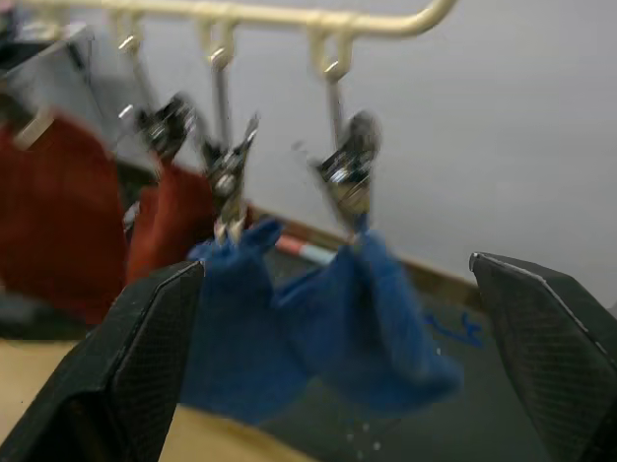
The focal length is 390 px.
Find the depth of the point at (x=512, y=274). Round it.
9 cm
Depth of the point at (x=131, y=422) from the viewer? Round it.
6 cm
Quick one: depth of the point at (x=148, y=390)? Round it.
7 cm
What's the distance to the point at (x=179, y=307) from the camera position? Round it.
9 cm
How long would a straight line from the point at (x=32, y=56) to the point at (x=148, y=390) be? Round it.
111 cm
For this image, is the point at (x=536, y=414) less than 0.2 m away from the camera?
Yes
